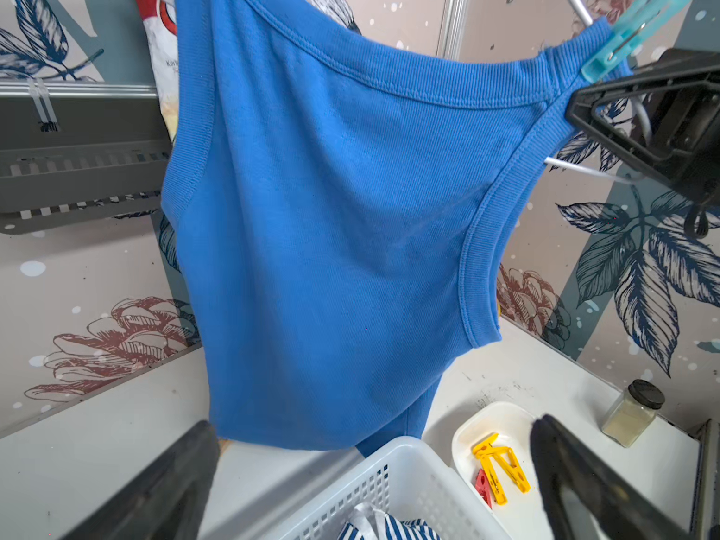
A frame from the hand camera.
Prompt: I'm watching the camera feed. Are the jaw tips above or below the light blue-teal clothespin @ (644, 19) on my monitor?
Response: The jaw tips appear below the light blue-teal clothespin @ (644, 19) in the image.

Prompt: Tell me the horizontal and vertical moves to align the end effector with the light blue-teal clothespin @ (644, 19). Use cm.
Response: 14.7 centimeters right and 11.8 centimeters up, roughly.

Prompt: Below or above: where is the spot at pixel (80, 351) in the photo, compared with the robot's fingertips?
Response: In the photo, the spot at pixel (80, 351) is above the robot's fingertips.

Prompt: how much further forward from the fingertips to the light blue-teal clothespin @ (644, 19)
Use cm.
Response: Looks like 13.8 centimeters.

